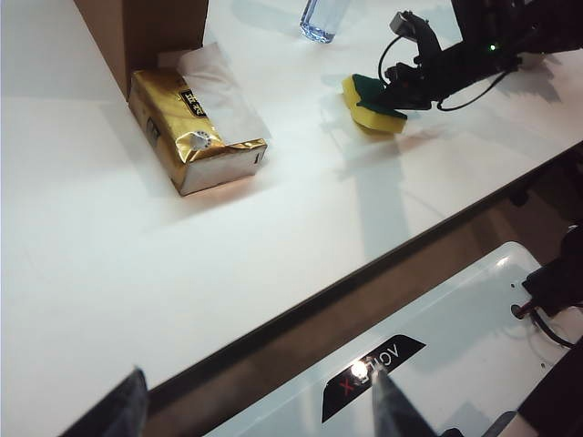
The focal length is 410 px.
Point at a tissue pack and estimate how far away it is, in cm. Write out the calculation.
Location: (185, 140)
Endpoints: (130, 95), (237, 178)
Apparent size = √((237 - 130)² + (178 - 95)²) = 135 px
Real size ≈ 15.0 cm
Depth = focal length × real size / apparent size = 410 × 15.0 / 135 = 45.6 cm
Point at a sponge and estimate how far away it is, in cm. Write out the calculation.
Location: (361, 88)
Endpoints: (348, 76), (391, 132)
Apparent size = √((391 - 348)² + (132 - 76)²) = 71 px
Real size ≈ 10.3 cm
Depth = focal length × real size / apparent size = 410 × 10.3 / 71 = 59.5 cm
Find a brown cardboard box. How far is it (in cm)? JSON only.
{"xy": [132, 31], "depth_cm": 42.2}
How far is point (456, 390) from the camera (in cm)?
44.9
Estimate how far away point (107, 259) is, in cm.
39.5
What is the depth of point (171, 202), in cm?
44.9
